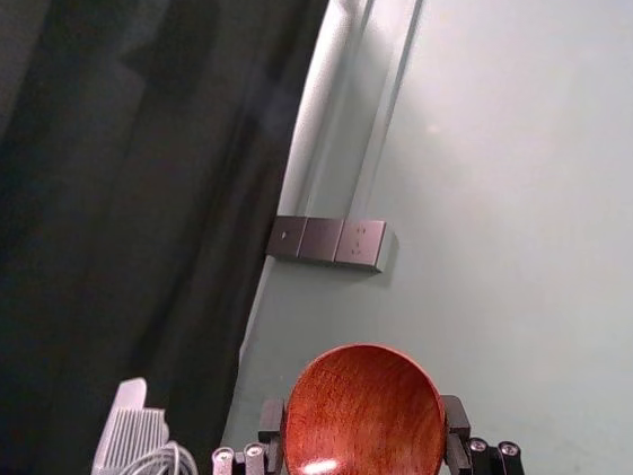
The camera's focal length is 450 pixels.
The z-distance from the camera to the surface at (x=556, y=359) is 607 mm.
Behind the surface at (x=482, y=270), at a greater camera distance, sits the surface at (x=349, y=27), by 342 mm.
The camera sees the surface at (x=626, y=445) at a depth of 535 mm.
Compared with the surface at (x=335, y=467), the surface at (x=331, y=238) is farther from the lens by 681 mm.
The z-distance from the camera to the surface at (x=80, y=446) is 738 mm.
Measured point to point, the surface at (x=335, y=467) and the surface at (x=331, y=238) are 686 mm apart.
